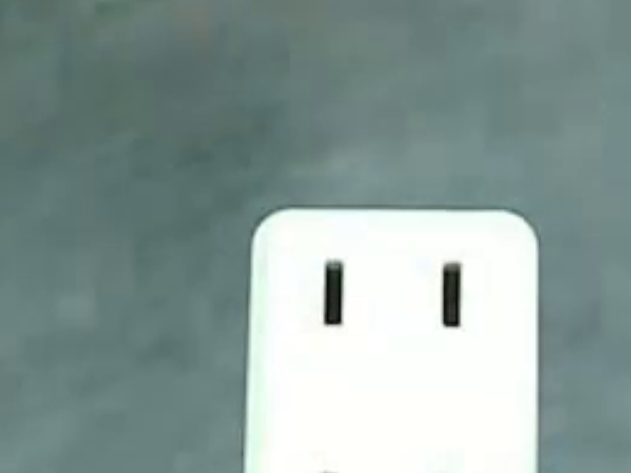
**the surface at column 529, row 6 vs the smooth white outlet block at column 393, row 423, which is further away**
the surface at column 529, row 6

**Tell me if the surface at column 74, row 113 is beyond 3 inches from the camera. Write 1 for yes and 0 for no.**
1

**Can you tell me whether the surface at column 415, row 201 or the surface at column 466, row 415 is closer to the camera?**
the surface at column 466, row 415

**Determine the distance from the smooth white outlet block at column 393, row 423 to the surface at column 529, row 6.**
3.3 inches

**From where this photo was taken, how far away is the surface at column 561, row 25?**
6.8 inches

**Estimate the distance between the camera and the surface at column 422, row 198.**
7.1 inches

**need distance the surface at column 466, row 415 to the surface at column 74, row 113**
4.3 inches

